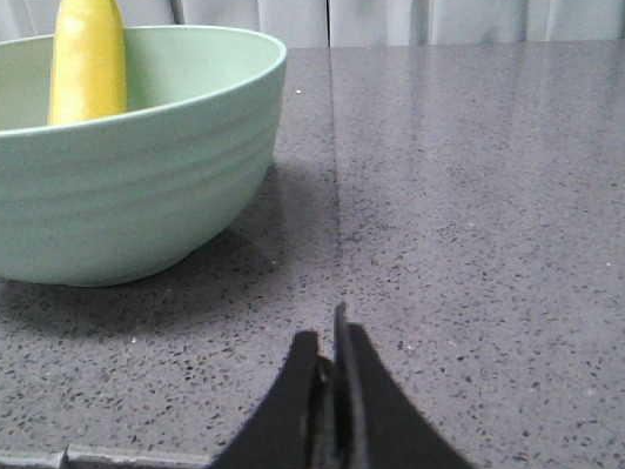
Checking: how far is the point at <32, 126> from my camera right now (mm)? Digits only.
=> 350
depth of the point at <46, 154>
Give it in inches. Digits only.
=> 7.8
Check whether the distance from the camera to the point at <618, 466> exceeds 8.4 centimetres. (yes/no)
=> yes
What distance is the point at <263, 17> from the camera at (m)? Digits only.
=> 0.736
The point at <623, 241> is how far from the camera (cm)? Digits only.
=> 29.6
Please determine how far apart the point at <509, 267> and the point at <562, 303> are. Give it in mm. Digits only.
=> 33
